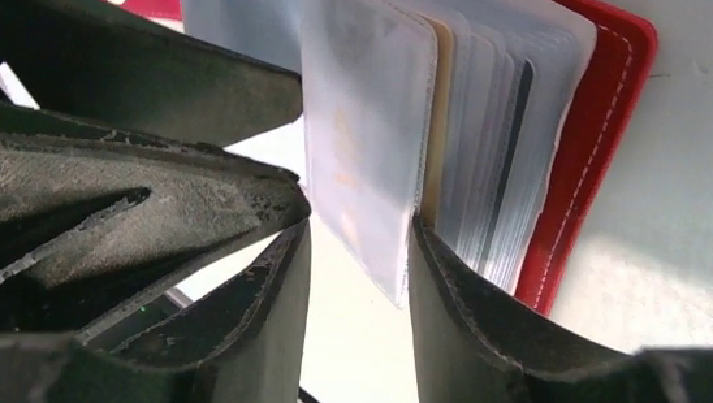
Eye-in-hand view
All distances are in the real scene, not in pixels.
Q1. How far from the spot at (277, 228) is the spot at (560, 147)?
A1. 6.8 cm.

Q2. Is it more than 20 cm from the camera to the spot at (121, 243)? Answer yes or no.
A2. No.

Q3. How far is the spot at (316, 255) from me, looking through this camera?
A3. 25.1 cm.

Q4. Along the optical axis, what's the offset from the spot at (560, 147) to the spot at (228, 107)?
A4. 4.6 cm.

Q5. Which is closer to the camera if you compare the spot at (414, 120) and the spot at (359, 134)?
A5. The spot at (414, 120).

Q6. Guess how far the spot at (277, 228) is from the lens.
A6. 13.5 cm.

